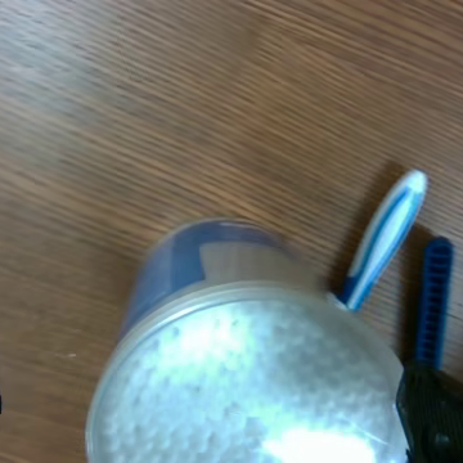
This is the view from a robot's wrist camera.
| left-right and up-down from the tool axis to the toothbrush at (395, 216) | Right by 7.8 cm and up by 0.5 cm |
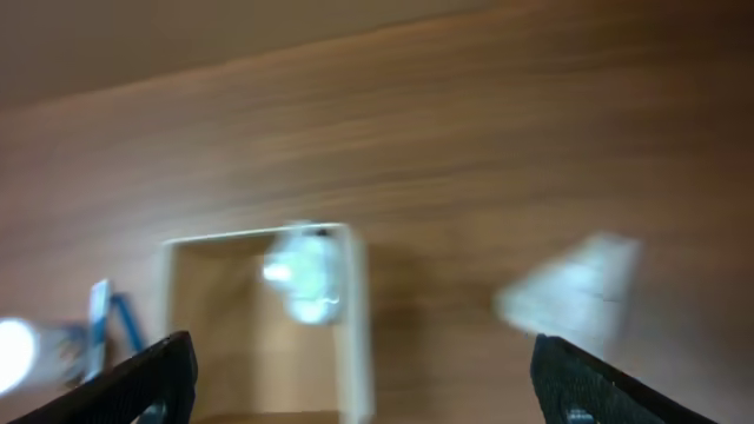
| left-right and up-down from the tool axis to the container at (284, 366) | Left by 10.3 cm and down by 26.9 cm |
